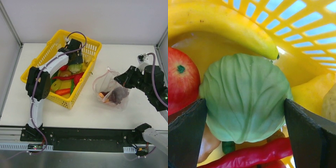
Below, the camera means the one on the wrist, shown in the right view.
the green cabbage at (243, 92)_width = 8 cm
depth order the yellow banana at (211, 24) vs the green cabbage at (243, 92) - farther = the yellow banana
